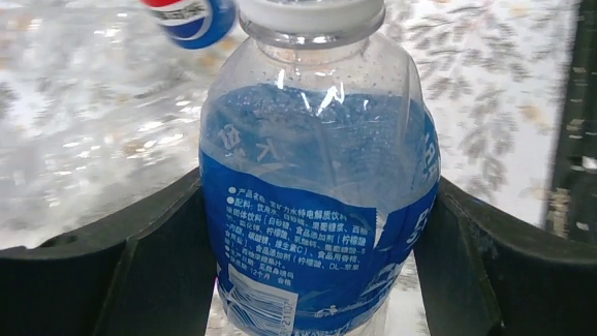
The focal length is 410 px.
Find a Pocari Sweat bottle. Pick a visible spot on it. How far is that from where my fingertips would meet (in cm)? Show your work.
Where the fingertips would meet: at (318, 167), depth ≈ 14.9 cm
Pocari Sweat bottle: at (320, 145), depth ≈ 9.0 cm
Ahead = object depth − fingertip depth = 9.0 − 14.9 = -5.9 cm
Right of the fingertips ≈ 0.1 cm
Down from the fingertips ≈ -1.2 cm
Distance = √(ahead² + right² + down²) = √((-5.9)² + 0.1² + (-1.2)²) = 6.0 cm
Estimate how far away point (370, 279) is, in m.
0.104
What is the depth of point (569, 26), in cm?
34.1
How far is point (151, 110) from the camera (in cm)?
35.6
